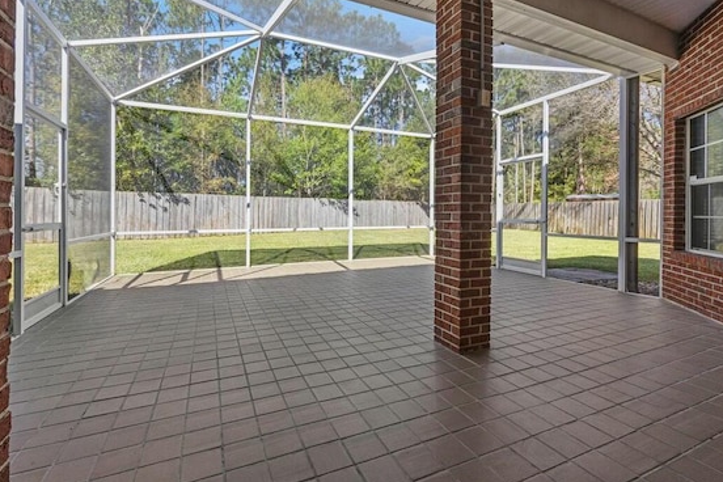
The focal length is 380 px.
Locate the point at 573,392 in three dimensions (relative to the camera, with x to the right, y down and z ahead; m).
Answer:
(1.35, 0.97, 2.47)

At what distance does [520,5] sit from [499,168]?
4888mm

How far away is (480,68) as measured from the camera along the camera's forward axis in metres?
3.16

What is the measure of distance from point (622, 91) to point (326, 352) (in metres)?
5.84

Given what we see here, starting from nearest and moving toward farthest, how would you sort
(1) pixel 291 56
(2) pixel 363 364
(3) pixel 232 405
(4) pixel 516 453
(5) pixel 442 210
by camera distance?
1. (4) pixel 516 453
2. (3) pixel 232 405
3. (2) pixel 363 364
4. (5) pixel 442 210
5. (1) pixel 291 56

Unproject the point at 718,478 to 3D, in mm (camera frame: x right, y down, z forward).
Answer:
(1547, 1033, 1693)

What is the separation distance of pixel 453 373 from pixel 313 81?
6168 mm

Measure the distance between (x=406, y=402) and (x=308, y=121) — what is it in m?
6.72

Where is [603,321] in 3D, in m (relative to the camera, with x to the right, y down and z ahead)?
(2.58, 0.86, 4.14)

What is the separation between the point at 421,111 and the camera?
8.71 m

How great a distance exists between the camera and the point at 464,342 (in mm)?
3147

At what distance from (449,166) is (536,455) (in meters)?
2.16

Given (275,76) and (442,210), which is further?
(275,76)

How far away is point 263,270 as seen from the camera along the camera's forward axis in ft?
24.7

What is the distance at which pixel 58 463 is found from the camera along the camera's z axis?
1677mm

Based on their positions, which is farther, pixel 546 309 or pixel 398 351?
pixel 546 309

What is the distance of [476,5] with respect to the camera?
3.16 metres

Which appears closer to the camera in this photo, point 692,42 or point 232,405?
point 232,405

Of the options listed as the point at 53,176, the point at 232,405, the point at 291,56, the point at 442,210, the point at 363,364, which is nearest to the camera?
the point at 232,405

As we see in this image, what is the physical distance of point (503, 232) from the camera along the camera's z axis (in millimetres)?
8222

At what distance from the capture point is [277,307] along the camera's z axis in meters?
4.63

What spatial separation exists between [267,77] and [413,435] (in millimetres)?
6347

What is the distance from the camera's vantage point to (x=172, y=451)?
70.2 inches
